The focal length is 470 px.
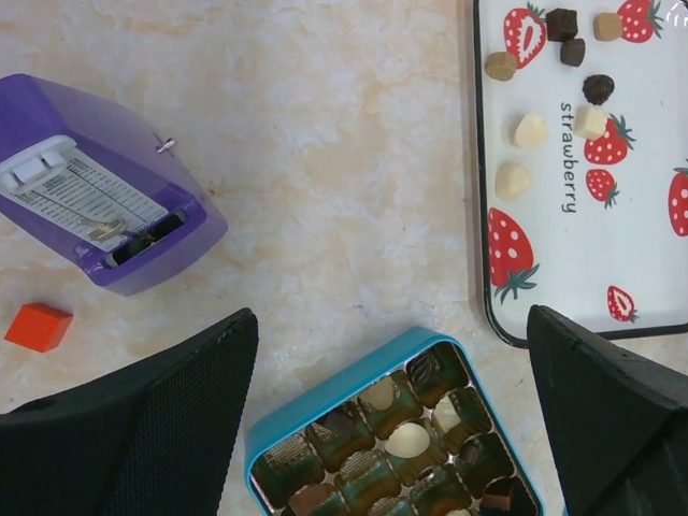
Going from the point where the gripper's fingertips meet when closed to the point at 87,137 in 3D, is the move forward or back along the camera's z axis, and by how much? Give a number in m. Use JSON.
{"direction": "forward", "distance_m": 0.041}

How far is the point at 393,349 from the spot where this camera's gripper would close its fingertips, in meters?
0.229

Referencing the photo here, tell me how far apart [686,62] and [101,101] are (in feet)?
1.802

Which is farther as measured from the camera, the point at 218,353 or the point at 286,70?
the point at 286,70

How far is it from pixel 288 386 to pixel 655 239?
15.43 inches

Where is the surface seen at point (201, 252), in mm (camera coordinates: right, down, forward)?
(-106, -5, 362)

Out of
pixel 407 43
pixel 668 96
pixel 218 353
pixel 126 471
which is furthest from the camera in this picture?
pixel 668 96

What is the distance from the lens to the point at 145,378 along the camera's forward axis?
93mm

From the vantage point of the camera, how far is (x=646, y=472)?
0.244 feet

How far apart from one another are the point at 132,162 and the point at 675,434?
0.229 meters

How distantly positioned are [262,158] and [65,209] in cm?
18.4

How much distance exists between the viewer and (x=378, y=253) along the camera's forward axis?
0.398 meters

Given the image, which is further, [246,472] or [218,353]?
[246,472]

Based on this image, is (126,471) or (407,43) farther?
(407,43)

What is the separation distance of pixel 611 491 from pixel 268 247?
12.61 inches

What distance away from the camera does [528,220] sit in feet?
1.382

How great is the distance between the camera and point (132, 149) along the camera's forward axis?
0.789 feet

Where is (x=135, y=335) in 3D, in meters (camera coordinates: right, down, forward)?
(-0.154, 0.058, 0.363)

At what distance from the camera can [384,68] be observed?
404 mm

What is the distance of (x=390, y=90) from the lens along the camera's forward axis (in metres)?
0.404

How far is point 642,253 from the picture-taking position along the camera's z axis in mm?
444

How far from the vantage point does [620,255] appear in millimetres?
440

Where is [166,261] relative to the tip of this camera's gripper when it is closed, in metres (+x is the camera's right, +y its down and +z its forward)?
(-0.135, -0.017, 0.178)

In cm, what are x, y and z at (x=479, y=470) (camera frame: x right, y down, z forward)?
(11.4, 17.8, 37.7)

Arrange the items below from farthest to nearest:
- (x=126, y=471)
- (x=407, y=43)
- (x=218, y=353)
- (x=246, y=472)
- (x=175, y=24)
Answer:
(x=407, y=43) > (x=175, y=24) > (x=246, y=472) > (x=218, y=353) > (x=126, y=471)

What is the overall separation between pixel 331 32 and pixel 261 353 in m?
0.273

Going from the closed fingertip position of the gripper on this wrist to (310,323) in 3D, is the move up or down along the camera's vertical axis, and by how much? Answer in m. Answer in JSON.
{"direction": "down", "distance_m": 0.034}
